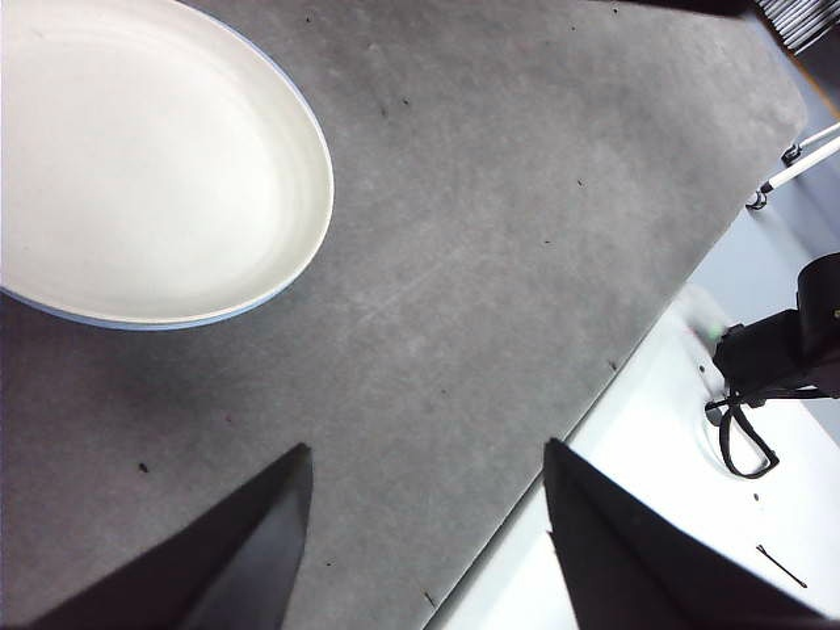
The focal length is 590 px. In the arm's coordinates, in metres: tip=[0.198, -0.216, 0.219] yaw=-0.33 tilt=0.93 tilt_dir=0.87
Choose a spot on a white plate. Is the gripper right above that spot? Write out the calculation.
White plate: at (167, 171)
Spot straight below the gripper: (249, 559)
Error right in the image ≈ -0.072 m
Error up in the image ≈ 0.189 m
Image right, in the arm's axes = (cos(yaw), sin(yaw)) = (cos(-0.33), sin(-0.33)) = (0.946, -0.324)
Image up, in the arm's axes = (-sin(yaw), cos(yaw)) = (0.324, 0.946)
Move = error right · image right + error up · image up = -0.072 · (0.946, -0.324) + 0.189 · (0.324, 0.946) = (-0.007, 0.202) m
Target = tip + move = (0.198, -0.216) + (-0.007, 0.202) = (0.191, -0.014) m
Distance to move = √((-0.007)² + 0.202²) = 0.202 m
Lined up (within 0.02 m)? 0.202 ≥ 0.02, so no
